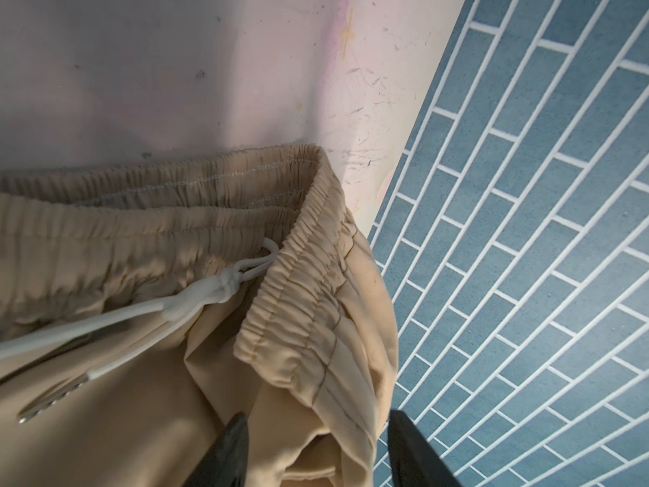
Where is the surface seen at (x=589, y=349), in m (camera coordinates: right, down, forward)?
(0.382, 0.144, 0.393)

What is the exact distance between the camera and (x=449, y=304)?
0.480m

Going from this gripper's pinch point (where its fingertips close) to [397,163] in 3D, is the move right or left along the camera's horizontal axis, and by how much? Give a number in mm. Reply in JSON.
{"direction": "right", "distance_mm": 112}

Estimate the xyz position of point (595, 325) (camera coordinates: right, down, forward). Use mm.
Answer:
(378, 108, 383)

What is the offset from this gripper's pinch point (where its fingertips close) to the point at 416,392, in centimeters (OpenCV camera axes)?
(19.8, 23.9, 47.3)

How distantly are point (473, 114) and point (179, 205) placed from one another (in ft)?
1.331

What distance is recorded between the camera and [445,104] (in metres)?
0.402

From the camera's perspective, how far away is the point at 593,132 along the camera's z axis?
13.33 inches

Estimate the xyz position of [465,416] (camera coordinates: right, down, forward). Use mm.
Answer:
(277, 318, 519)

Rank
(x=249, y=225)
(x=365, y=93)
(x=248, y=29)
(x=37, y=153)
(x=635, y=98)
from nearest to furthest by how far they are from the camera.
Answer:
(x=37, y=153)
(x=248, y=29)
(x=249, y=225)
(x=365, y=93)
(x=635, y=98)

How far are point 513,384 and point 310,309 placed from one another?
510mm

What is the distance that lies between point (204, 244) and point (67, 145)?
0.060 meters

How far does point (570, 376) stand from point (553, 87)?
0.384 metres

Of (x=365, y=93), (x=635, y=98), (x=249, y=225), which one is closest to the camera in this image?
(x=249, y=225)

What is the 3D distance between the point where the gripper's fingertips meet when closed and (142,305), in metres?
0.078

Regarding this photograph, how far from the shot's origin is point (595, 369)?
39.5cm

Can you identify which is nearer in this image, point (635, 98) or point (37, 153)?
point (37, 153)

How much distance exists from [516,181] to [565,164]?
0.050 meters

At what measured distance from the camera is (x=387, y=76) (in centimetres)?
25.8

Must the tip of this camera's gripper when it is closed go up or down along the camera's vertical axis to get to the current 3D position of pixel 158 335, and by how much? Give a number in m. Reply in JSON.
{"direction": "up", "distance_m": 0.021}

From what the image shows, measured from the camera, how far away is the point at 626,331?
36.7 centimetres

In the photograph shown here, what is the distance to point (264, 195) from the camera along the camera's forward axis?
0.567ft

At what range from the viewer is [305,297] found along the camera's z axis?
0.126 meters

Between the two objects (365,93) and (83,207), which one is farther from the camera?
(365,93)

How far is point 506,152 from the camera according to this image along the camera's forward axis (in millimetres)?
385

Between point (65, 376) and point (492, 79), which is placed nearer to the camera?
point (65, 376)

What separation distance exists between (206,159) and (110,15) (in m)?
0.054
